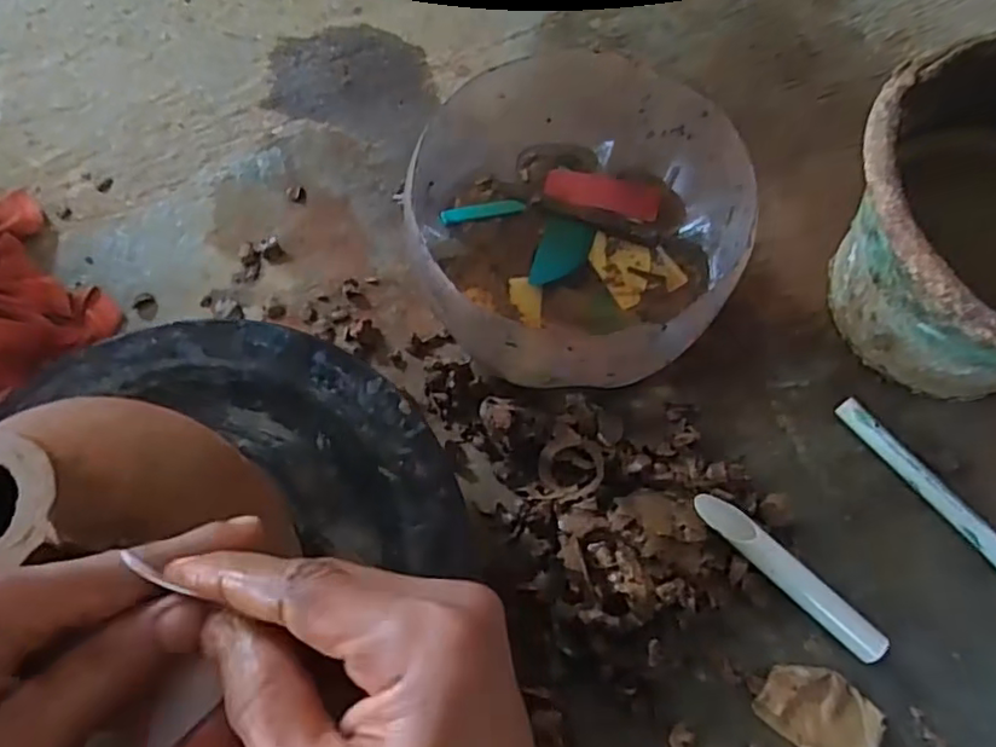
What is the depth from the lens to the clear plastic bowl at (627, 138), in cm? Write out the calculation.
Opposite edges: (401, 213), (758, 213)
Physical size across the line of sight ~ 27.5 cm
Size in the image = 758 - 401 = 357 px
Focal length ~ 720 px
Depth = focal length * physical size / size in the image = 720 * 27.5 / 357 = 55.5 cm
